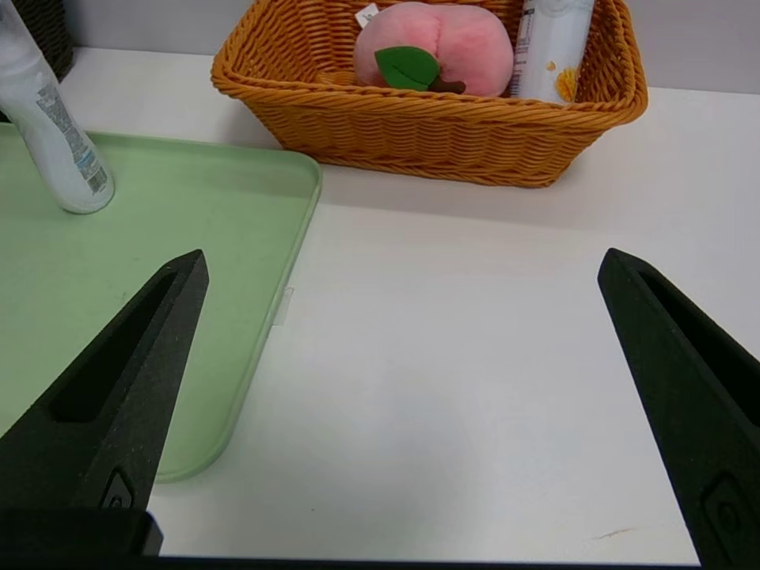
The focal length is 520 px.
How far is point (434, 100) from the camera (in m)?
0.323
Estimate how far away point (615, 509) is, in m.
0.250
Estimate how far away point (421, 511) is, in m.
0.252
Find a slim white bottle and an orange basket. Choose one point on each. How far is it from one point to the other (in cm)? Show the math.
Slim white bottle: pixel (2, 64), depth ≈ 30.0 cm
Orange basket: pixel (499, 141), depth ≈ 35.0 cm
Difference in the image plane ≈ 30.6 cm
Depth difference = 35.0 - 30.0 = 5.0 cm
Total distance = √(difference in the image plane² + depth difference²) = √(30.6² + 5.0²) = 31.0 cm
